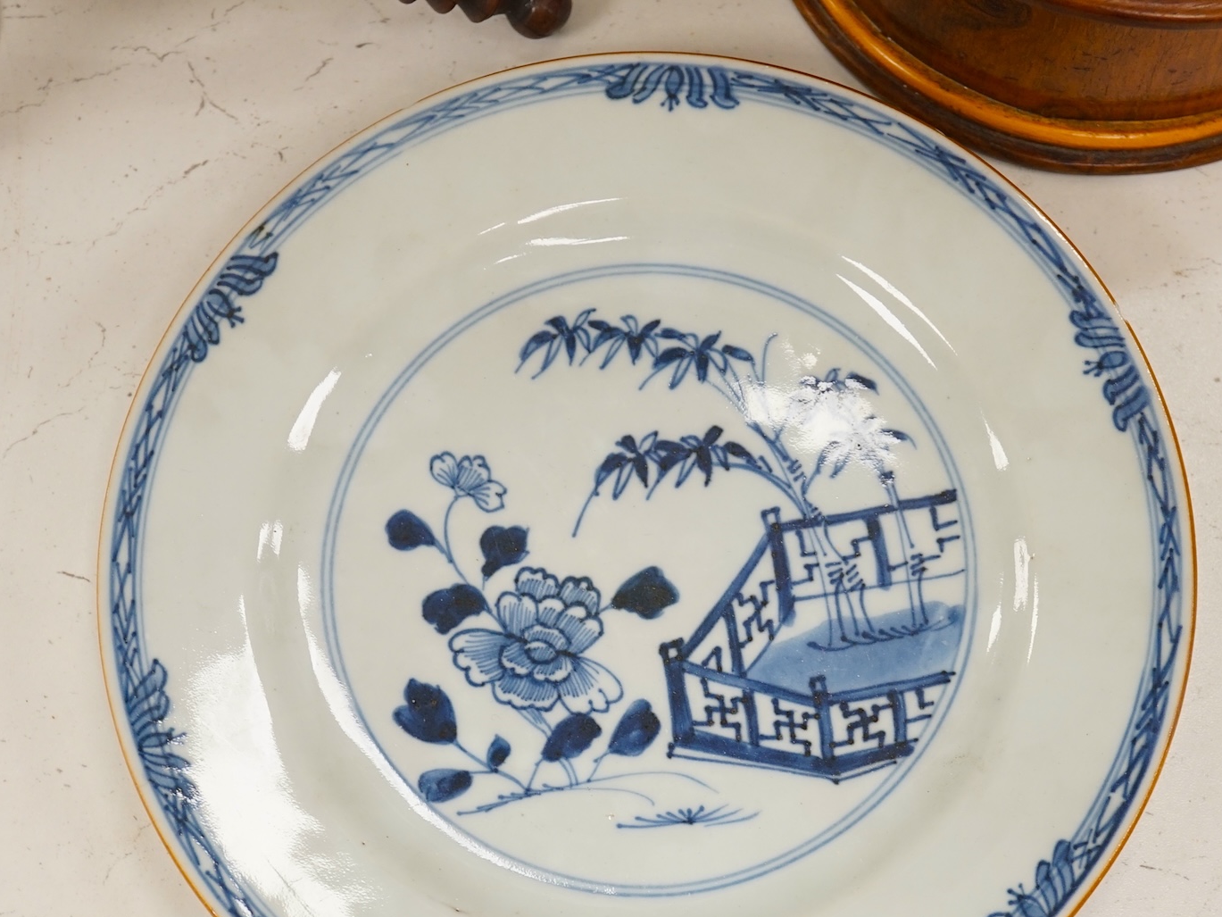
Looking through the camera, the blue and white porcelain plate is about 34 cm away.
